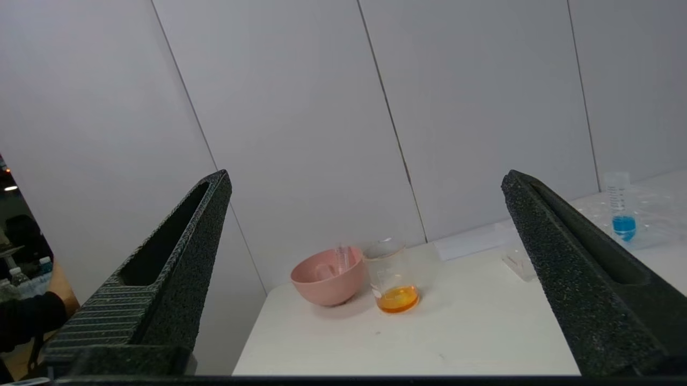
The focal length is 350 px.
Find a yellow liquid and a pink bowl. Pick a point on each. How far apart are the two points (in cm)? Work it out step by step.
Yellow liquid: at (399, 298), depth ≈ 56.3 cm
Pink bowl: at (330, 291), depth ≈ 61.1 cm
Gap in the image plane ≈ 11.4 cm
Depth gap = 61.1 − 56.3 = 4.8 cm
Total distance = √(gap in the image plane² + depth gap²) = √(11.4² + 4.8²) = 12.4 cm
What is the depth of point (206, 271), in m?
0.097
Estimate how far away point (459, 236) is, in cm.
72.7
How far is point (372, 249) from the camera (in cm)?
64.9
